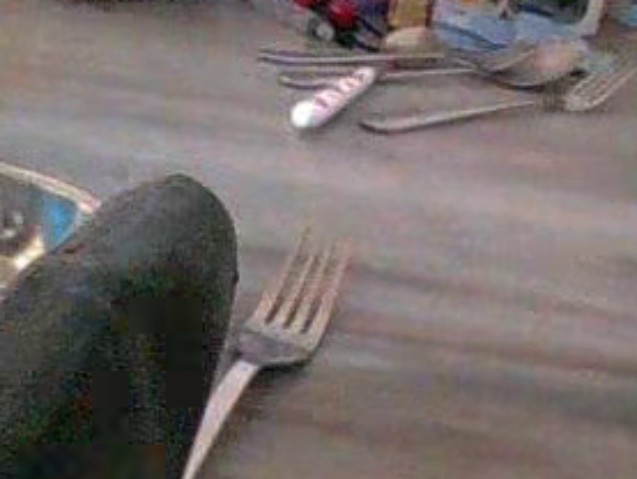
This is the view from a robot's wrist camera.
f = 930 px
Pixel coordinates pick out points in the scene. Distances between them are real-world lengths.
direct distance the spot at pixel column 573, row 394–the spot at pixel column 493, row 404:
26 mm
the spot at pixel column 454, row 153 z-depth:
416 mm
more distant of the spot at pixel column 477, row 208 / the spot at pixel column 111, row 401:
The spot at pixel column 477, row 208
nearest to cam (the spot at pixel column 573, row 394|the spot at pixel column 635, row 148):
The spot at pixel column 573, row 394
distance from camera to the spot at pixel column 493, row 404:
262 mm
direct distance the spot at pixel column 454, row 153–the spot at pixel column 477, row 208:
55 mm
